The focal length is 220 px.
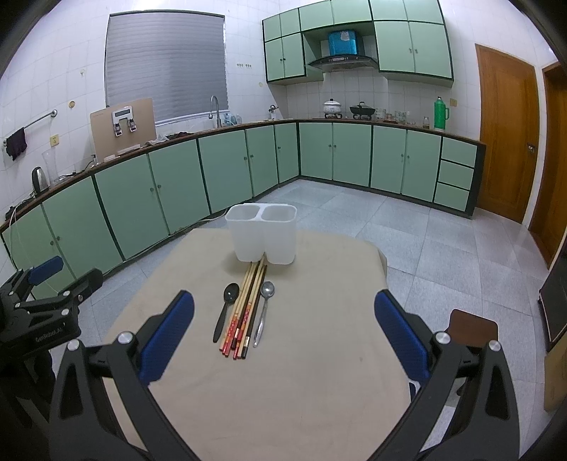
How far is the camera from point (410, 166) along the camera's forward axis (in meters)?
1.853

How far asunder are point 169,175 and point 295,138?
1.632 meters

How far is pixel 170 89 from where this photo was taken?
5.277ft

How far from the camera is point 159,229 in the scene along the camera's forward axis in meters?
1.512

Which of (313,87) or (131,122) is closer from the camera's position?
(131,122)

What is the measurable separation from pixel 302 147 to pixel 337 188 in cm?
69.8

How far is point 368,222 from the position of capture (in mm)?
1706

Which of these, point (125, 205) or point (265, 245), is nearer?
point (265, 245)

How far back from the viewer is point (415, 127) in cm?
163.2

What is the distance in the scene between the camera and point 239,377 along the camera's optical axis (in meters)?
0.272

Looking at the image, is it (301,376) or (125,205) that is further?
(125,205)

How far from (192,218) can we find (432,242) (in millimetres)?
1955

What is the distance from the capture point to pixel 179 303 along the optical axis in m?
0.094

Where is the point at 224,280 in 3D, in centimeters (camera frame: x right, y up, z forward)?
(-13.7, -10.9, 47.0)

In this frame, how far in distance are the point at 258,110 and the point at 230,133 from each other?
1121 millimetres

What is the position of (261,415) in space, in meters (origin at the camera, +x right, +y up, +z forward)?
(-0.032, -0.251, 0.218)

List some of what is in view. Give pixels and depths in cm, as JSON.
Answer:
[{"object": "tabletop", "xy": [319, 354], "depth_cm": 30.2}, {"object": "holder", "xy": [262, 237], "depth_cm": 47.7}]

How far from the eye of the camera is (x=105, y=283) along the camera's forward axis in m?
1.162
